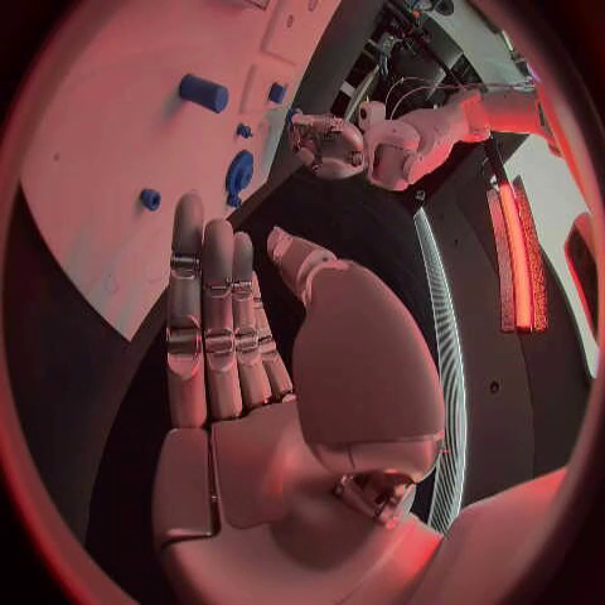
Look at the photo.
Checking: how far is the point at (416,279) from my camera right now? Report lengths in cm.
147 cm
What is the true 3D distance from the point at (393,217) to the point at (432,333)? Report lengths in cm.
115 cm
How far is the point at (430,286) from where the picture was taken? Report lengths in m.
1.49 m
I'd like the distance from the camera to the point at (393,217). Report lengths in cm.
174 cm
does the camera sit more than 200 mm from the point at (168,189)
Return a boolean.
False
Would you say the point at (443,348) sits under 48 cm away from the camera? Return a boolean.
False
